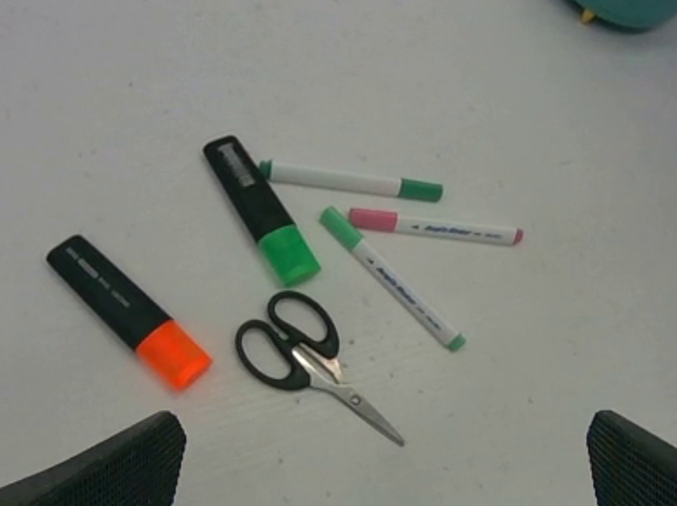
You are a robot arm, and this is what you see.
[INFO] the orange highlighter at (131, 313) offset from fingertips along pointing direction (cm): 17.7
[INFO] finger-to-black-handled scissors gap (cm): 25.8
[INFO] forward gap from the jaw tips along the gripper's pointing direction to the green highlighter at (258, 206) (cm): 25.6
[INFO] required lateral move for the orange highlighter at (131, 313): left
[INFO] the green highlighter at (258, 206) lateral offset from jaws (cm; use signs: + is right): -8.4
